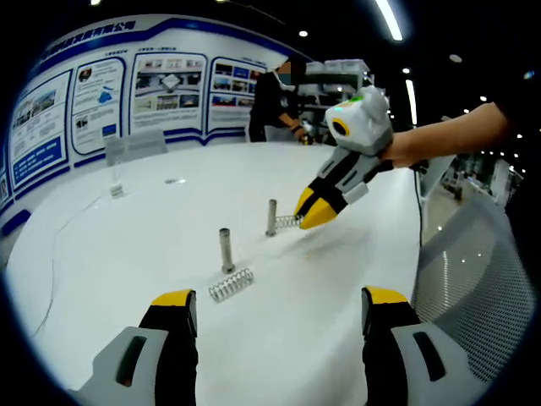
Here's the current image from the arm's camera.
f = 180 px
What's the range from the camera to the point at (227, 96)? 2.049 m
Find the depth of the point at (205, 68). 1.623 m
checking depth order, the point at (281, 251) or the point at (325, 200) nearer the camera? the point at (325, 200)
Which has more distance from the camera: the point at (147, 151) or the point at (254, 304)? the point at (147, 151)
